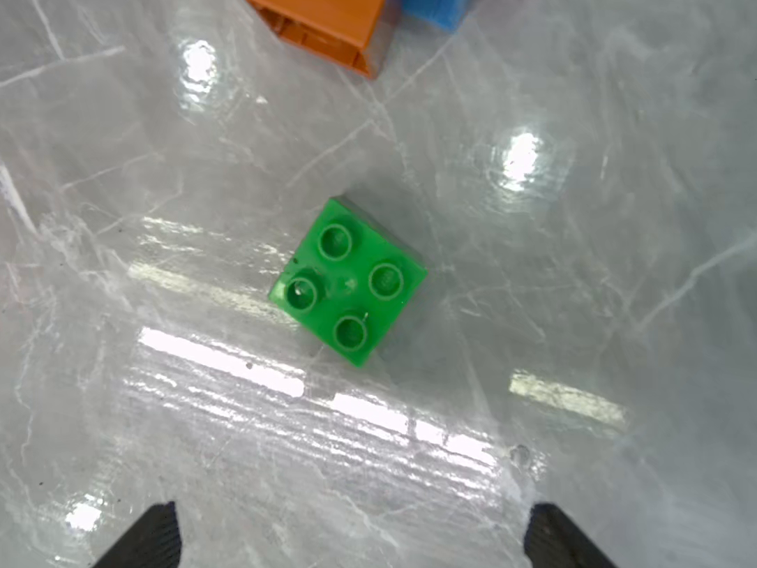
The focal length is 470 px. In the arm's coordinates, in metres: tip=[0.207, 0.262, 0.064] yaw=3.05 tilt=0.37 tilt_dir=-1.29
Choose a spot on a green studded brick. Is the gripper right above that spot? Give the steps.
Green studded brick: at (346, 282)
Where the gripper would land: (380, 412)
Gap right in the image ≈ -0.008 m
Gap up in the image ≈ 0.042 m
Image right, in the arm's axes = (cos(yaw), sin(yaw)) = (cos(3.05), sin(3.05)) = (-0.996, 0.091)
Image up, in the arm's axes = (-sin(yaw), cos(yaw)) = (-0.091, -0.996)
Move = gap right × image right + gap up × image up = -0.008 × (-0.996, 0.091) + 0.042 × (-0.091, -0.996) = (0.004, -0.043) m
New position = tip + move = (0.207, 0.262) + (0.004, -0.043) = (0.211, 0.219) m
Distance to move = √(0.004² + (-0.043)²) = 0.043 m
Lined up (within 0.02 m)? 0.043 ≥ 0.02, so no
